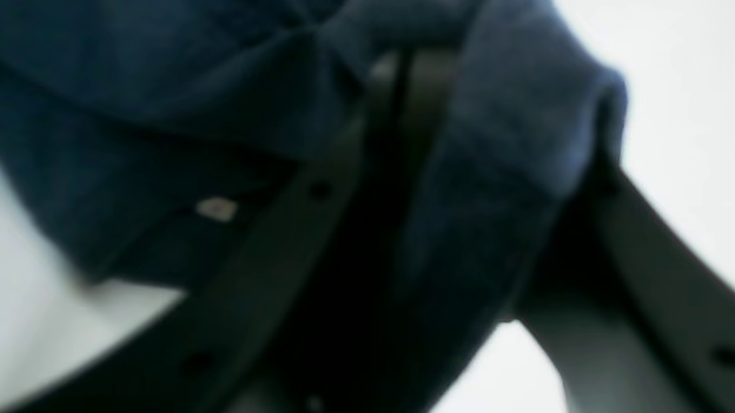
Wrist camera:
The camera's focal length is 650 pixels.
Can you see whether the surface at (x=716, y=106) or the surface at (x=156, y=124) is farther from the camera? Use a full sentence.
Seen from the camera, of the surface at (x=716, y=106) and the surface at (x=156, y=124) the further one is the surface at (x=716, y=106).
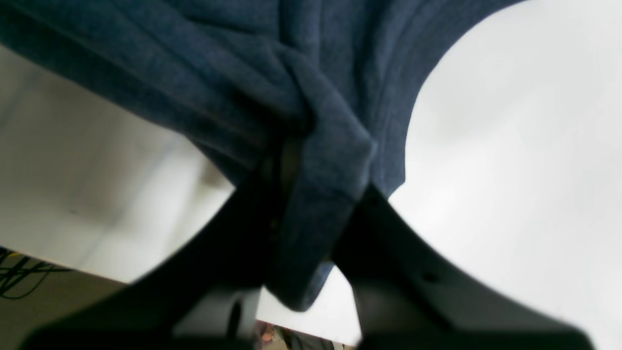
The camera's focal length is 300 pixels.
Can you see whether the surface at (x=417, y=273) or the surface at (x=503, y=102) is farther from the camera? Use a full sentence.
Seen from the camera, of the surface at (x=417, y=273) and the surface at (x=503, y=102) the further one is the surface at (x=503, y=102).
